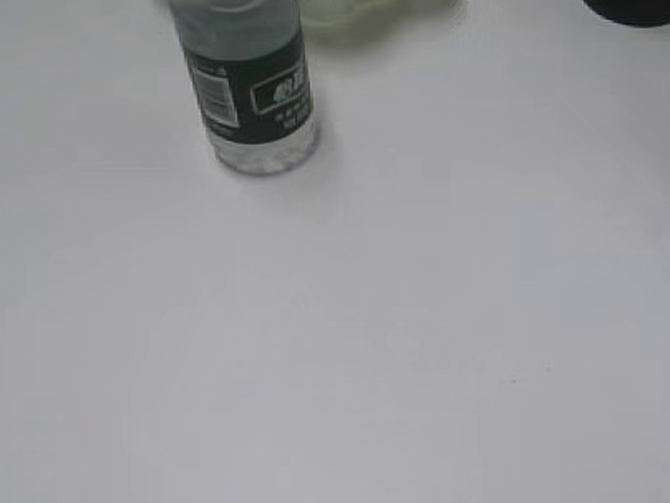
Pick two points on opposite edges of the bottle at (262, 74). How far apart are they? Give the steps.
Physical size ≈ 5.3 cm
Edge pixels: (194, 84), (306, 68)
Size in the image = √((306 − 194)² + (84 − 68)²) = 113 px
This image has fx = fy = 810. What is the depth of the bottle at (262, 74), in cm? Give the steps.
Distance from the camera = focal length × physical size ÷ size in the image = 810 × 5.3 ÷ 113 = 38.0 cm
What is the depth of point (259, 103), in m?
0.395
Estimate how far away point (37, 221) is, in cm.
42.0
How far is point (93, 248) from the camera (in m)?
0.412
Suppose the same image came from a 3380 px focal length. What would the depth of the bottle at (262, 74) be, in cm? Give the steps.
Distance from the camera = focal length × physical size ÷ size in the image = 3380 × 5.3 ÷ 113 = 158.5 cm
